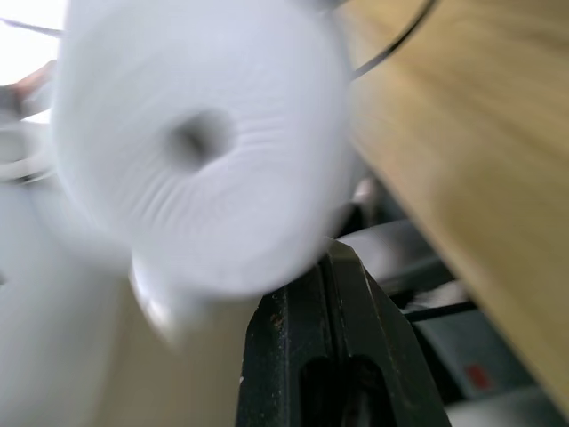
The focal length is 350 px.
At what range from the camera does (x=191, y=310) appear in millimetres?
71

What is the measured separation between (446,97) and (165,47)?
338 millimetres

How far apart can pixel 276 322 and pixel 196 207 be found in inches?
1.00

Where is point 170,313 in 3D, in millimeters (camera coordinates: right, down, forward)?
(-24, 20, 72)

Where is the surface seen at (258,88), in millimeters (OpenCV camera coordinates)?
(-5, -24, 65)

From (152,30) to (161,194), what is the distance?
0.031 m

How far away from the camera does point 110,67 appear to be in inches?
2.56

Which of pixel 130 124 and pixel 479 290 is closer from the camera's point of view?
pixel 130 124

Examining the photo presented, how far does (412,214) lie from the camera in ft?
1.158

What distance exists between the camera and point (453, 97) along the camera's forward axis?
0.329 metres

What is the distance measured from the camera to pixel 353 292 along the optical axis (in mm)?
66

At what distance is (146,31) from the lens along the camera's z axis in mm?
63

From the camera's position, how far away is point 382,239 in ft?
1.606

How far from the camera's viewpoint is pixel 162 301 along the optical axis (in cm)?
7.0

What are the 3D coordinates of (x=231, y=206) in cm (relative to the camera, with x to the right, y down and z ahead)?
(-1.0, -0.2, 6.3)

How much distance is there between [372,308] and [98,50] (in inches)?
2.79

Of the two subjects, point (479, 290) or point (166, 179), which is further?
point (479, 290)

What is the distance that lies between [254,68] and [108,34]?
0.028m

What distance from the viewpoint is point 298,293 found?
2.61 inches

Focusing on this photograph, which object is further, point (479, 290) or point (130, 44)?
point (479, 290)
